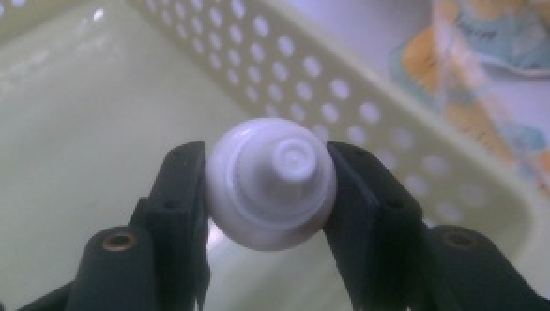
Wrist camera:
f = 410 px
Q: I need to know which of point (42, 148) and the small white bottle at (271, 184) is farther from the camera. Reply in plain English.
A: From the camera's viewpoint, the farther of point (42, 148) and the small white bottle at (271, 184) is point (42, 148).
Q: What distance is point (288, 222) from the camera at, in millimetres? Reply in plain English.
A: From the viewpoint of this photo, point (288, 222) is 82 mm away.
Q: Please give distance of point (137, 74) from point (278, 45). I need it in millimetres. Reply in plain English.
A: Point (137, 74) and point (278, 45) are 107 mm apart.
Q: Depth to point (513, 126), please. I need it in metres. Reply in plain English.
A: Point (513, 126) is at a depth of 0.244 m.
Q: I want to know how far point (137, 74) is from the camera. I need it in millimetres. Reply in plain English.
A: From where the picture was taken, point (137, 74) is about 242 mm away.
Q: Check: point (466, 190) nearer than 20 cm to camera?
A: yep
